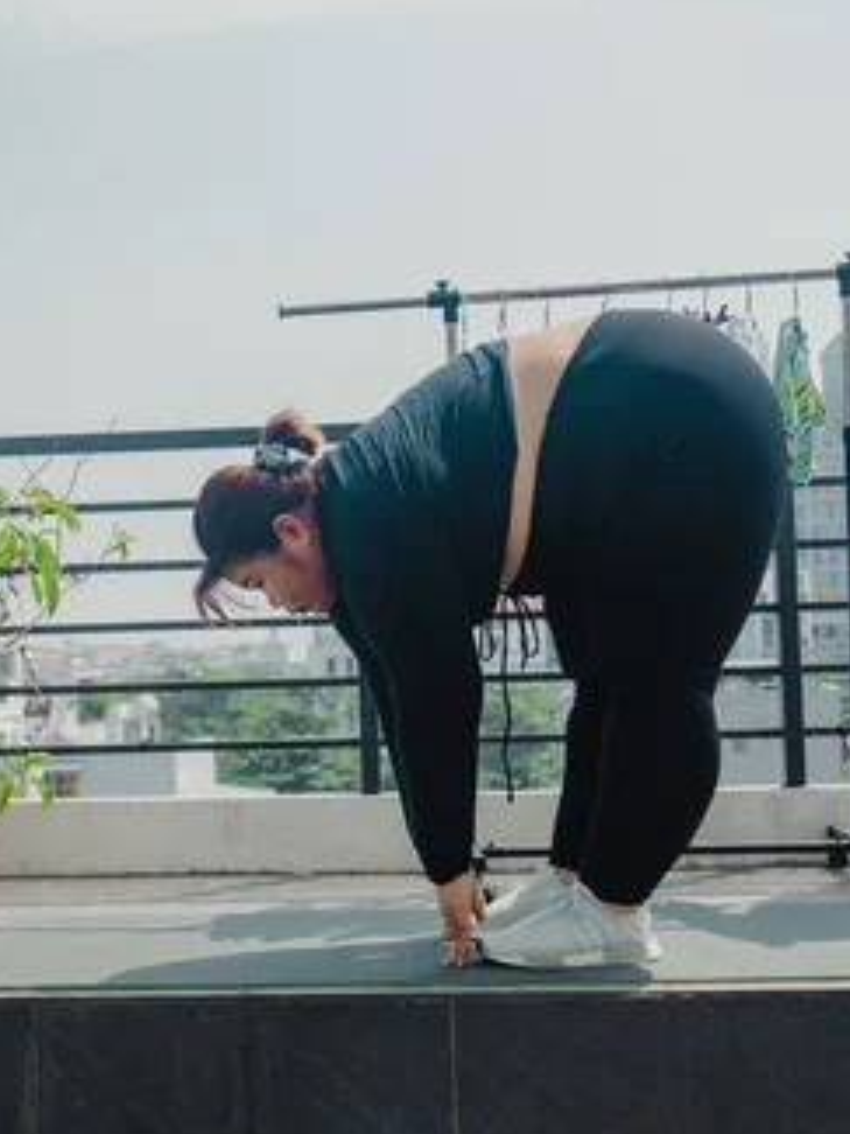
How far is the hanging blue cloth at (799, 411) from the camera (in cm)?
349.6
